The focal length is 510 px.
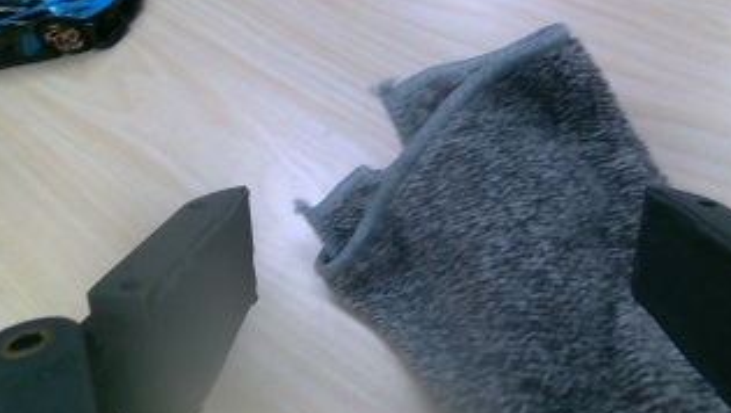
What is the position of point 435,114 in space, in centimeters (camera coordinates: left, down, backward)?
(-2.0, -2.7, -14.5)

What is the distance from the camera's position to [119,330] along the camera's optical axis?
0.066 meters

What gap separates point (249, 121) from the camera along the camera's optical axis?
22.9 centimetres

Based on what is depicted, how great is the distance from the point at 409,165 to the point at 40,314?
155 mm

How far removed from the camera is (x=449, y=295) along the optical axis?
151mm

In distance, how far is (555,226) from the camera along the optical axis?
0.436 feet

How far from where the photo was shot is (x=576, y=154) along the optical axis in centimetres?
15.1

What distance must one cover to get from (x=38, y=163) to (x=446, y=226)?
19.8cm

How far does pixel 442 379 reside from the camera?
141mm

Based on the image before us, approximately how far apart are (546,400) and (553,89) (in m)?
0.088

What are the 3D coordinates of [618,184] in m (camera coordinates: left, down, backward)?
(-0.078, -0.007, -0.150)

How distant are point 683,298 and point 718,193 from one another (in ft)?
0.405

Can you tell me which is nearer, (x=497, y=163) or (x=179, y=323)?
(x=179, y=323)

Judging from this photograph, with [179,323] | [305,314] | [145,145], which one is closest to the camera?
[179,323]

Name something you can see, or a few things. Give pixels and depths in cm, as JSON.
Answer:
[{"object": "cloth", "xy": [523, 242], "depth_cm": 13.2}, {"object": "car", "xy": [17, 3], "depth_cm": 26.3}]

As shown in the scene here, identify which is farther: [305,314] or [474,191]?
[305,314]

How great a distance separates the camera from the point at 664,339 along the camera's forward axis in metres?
0.121

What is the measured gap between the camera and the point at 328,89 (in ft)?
0.756
